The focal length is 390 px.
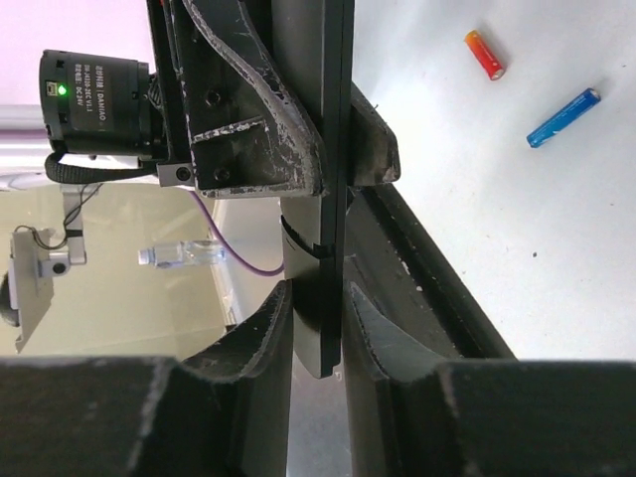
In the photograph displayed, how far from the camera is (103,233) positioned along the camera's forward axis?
3.655ft

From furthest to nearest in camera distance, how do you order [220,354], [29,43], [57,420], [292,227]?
1. [29,43]
2. [292,227]
3. [220,354]
4. [57,420]

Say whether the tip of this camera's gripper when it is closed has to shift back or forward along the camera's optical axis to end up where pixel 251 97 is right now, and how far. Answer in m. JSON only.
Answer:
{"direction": "back", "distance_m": 0.023}

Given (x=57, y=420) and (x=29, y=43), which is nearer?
(x=57, y=420)

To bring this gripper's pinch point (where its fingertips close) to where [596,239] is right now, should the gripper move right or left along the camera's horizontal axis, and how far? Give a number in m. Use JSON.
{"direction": "right", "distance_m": 0.161}

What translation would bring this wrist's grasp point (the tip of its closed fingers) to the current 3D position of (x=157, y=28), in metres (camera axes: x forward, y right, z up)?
(0.002, -0.064, 0.101)

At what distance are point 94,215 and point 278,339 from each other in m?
1.161

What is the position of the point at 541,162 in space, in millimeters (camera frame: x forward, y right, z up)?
(250, 142, 51)

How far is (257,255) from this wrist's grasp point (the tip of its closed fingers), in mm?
589

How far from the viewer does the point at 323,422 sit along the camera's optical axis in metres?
0.529

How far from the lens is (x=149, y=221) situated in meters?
1.136

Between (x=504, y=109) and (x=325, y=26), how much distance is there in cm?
22.1

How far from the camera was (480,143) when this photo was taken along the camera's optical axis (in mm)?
290

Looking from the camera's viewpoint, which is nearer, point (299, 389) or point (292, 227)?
point (292, 227)

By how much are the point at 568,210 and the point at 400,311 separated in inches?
6.99

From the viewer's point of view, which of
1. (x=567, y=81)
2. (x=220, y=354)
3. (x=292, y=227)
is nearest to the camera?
(x=220, y=354)

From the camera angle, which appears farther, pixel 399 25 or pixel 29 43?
pixel 29 43

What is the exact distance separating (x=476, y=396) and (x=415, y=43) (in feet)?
1.217

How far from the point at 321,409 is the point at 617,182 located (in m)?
0.444

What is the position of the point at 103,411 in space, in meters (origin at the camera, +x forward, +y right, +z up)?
(0.032, -0.018, -0.014)

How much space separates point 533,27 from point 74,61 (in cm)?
27.7

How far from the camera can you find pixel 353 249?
436mm

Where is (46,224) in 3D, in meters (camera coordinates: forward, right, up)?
(0.799, -0.574, 0.036)

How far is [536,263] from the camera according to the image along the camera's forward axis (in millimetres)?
257

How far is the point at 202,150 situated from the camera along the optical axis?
148mm

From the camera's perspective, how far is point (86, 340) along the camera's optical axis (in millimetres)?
1203

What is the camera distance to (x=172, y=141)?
166 mm
